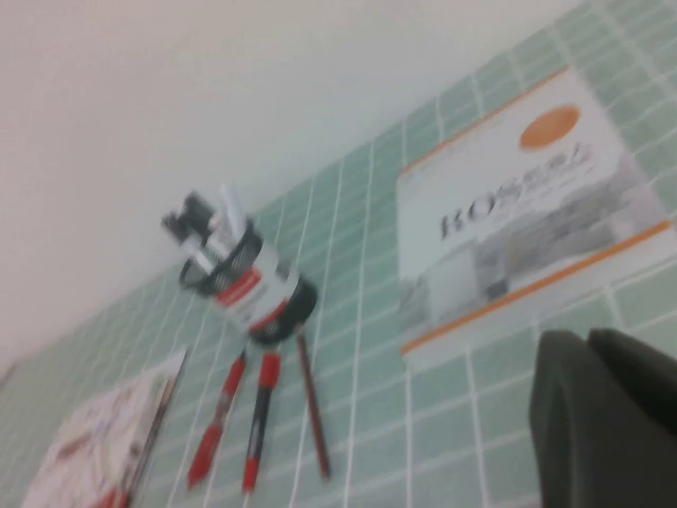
The spot at pixel (475, 100) lies at roughly 27.4 inches from the camera.
Out of the spot at pixel (430, 217) and the spot at pixel (162, 319), the one further from the camera is the spot at pixel (162, 319).
Seen from the camera, the spot at pixel (85, 294) lies at a depth of 42.9 inches.
As far as I can tell, the spot at pixel (312, 223) is 29.8 inches from the camera.
The spot at pixel (420, 284) is at a depth of 19.2 inches.
Measured from the camera, the spot at pixel (190, 393) is 25.8 inches away.
